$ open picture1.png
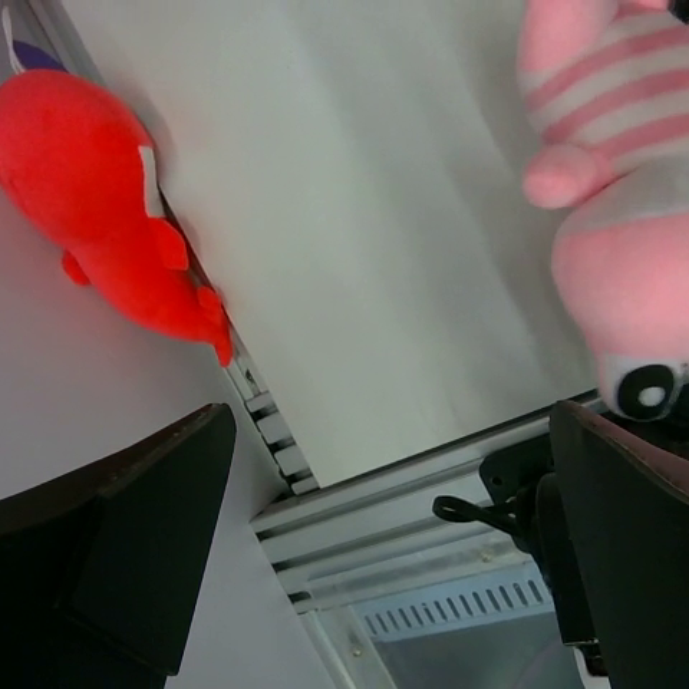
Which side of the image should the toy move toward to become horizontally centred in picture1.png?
Right

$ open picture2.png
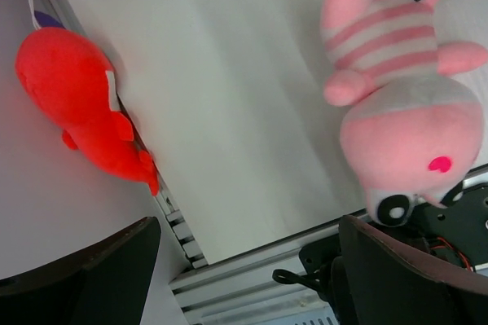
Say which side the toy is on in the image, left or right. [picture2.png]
Left

